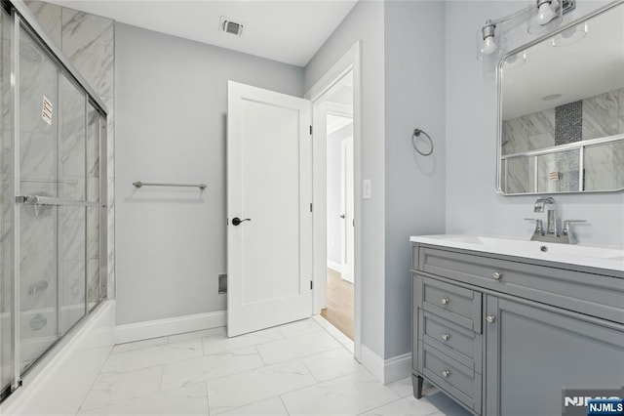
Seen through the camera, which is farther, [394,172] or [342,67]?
[342,67]

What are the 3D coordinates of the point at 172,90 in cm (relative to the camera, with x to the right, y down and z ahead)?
(-118, -99, 236)

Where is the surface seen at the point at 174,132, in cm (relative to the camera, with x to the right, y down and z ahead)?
(-117, -64, 236)

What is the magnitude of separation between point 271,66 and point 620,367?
9.72 feet

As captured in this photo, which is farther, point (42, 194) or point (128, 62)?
point (128, 62)

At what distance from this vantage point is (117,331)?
216 cm

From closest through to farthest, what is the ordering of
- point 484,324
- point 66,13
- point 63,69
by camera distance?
1. point 484,324
2. point 63,69
3. point 66,13

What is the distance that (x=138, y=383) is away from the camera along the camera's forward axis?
1.67 meters

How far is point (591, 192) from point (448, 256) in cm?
66

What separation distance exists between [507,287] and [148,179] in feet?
8.14

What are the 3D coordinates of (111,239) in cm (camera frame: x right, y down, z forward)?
(-155, 25, 216)

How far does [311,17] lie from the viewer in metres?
2.12

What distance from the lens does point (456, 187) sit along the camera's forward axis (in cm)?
183

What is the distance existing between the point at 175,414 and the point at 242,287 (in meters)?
1.00

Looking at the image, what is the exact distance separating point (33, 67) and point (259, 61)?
178 cm

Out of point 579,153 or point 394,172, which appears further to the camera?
point 394,172

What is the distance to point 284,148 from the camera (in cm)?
252

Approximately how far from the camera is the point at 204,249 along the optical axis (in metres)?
2.45

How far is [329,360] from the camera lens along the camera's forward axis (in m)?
1.91

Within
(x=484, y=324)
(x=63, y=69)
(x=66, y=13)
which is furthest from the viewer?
(x=66, y=13)

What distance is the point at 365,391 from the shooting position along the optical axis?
5.23 feet

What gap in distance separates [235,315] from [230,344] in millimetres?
210

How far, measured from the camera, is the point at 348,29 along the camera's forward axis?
2.05m
